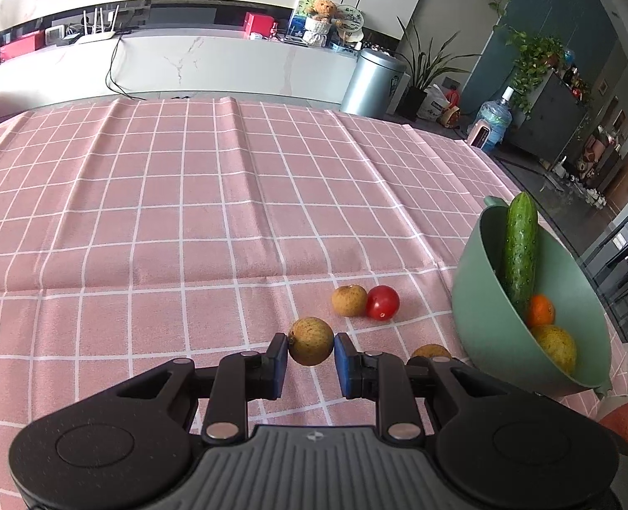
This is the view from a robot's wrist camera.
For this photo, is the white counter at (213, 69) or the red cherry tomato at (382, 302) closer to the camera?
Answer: It looks like the red cherry tomato is nearer.
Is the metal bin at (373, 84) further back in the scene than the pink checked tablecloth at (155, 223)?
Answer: Yes.
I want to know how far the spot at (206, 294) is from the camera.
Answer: 20.3cm from the camera.
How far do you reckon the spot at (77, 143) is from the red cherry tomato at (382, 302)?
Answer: 37.3cm or so.
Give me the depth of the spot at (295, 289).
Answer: It's about 22.9cm away.
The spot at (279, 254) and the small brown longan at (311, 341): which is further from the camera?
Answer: The spot at (279, 254) is farther.
